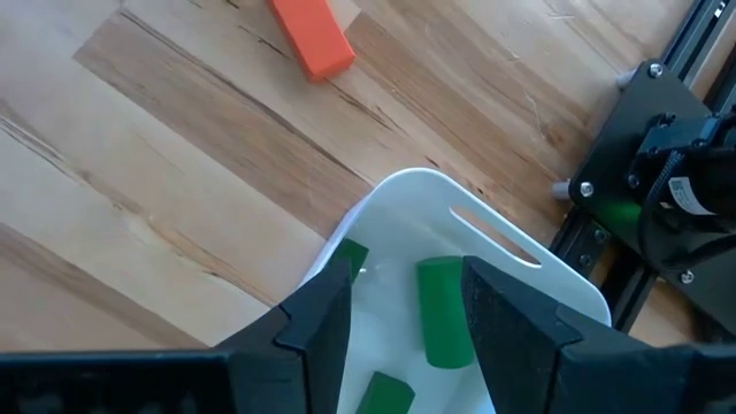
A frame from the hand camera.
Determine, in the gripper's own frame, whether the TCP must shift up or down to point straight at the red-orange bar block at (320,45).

It's up.

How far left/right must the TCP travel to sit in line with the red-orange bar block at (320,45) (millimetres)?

That's 43 mm to the left.

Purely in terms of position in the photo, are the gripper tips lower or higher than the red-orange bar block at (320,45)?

The gripper tips are lower in the photo.

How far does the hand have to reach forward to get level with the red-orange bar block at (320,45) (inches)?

The red-orange bar block at (320,45): 5.6 in.

